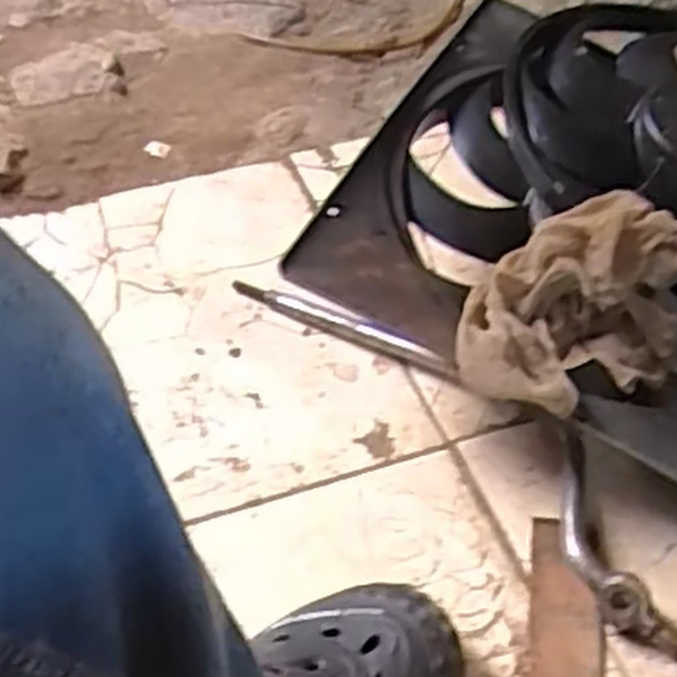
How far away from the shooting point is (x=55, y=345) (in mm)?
274

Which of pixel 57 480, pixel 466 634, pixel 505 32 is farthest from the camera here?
pixel 505 32

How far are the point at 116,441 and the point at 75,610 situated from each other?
0.186 feet

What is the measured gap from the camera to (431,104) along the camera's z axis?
0.822m

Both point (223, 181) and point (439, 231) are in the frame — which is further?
point (223, 181)

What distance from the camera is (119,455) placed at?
1.051 ft

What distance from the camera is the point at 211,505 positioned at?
0.711 metres

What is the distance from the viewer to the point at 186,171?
95.7 cm

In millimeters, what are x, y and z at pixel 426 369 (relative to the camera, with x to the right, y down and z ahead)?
(71, 25, 787)

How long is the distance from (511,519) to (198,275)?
1.147 feet

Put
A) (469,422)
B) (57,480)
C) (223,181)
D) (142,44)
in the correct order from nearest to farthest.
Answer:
(57,480) → (469,422) → (223,181) → (142,44)

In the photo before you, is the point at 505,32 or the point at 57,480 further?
the point at 505,32

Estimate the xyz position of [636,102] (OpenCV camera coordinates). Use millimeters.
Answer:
(246, -195, 799)

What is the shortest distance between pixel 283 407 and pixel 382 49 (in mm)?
494

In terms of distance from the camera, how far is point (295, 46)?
42.94 inches

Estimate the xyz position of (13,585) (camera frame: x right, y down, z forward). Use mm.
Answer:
(-94, 72, 286)

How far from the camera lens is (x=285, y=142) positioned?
0.968 meters

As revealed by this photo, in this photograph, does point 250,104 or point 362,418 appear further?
point 250,104

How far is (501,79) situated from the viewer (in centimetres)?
83.6

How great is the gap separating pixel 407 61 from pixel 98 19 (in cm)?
36.0

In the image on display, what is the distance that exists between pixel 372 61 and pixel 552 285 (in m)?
0.466

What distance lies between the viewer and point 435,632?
58.5 centimetres

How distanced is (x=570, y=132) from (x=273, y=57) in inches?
15.88
